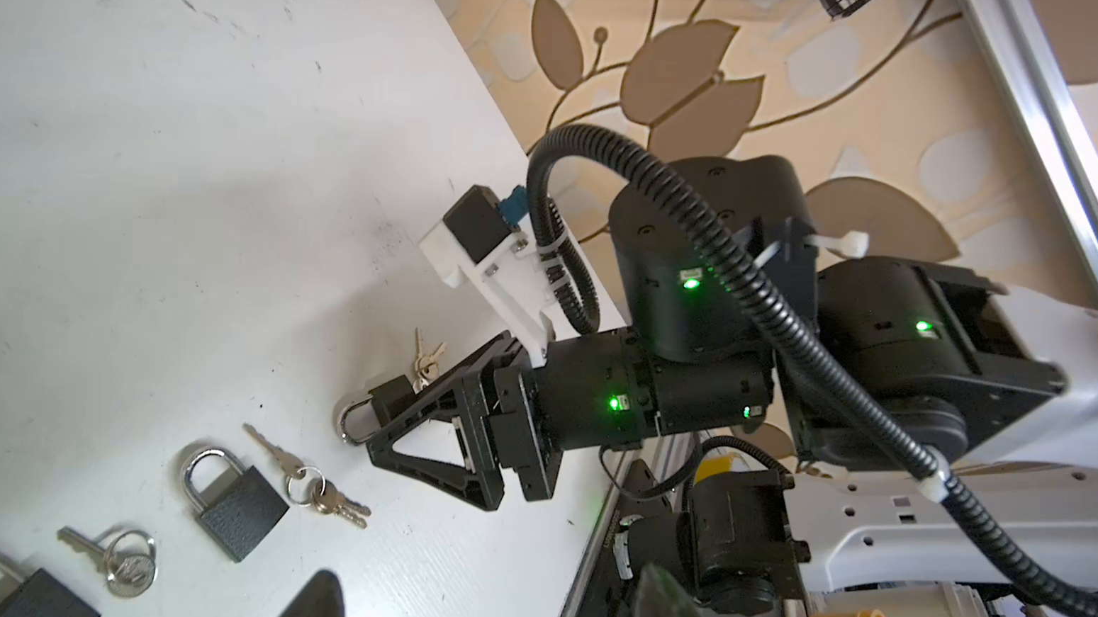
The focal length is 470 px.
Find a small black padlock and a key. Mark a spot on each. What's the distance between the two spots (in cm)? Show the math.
Small black padlock: pixel (247, 511), depth ≈ 22.9 cm
Key: pixel (327, 499), depth ≈ 26.5 cm
Offset in the image plane ≈ 2.7 cm
Depth offset = 26.5 − 22.9 = 3.6 cm
Straight-line distance = √(offset in the image plane² + depth offset²) = √(2.7² + 3.6²) = 4.5 cm
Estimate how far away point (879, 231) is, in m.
0.516
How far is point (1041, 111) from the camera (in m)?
0.406
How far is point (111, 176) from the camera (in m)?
0.250
